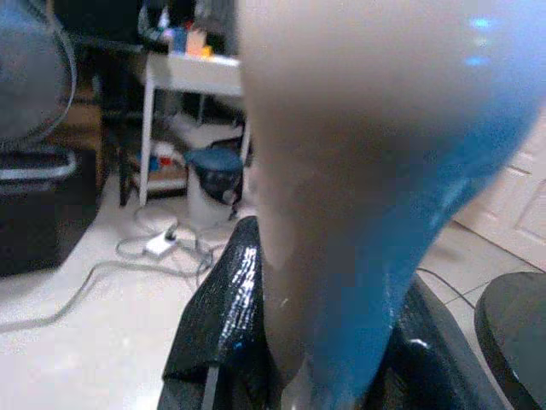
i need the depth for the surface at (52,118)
It's roughly 93.3 cm from the lens.
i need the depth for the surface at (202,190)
It's roughly 130.7 cm from the lens.
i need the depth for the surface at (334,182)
It's roughly 4.8 cm from the lens.
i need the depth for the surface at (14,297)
It's roughly 92.1 cm from the lens.
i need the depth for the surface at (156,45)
It's roughly 113.5 cm from the lens.
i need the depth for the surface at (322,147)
It's roughly 4.7 cm from the lens.
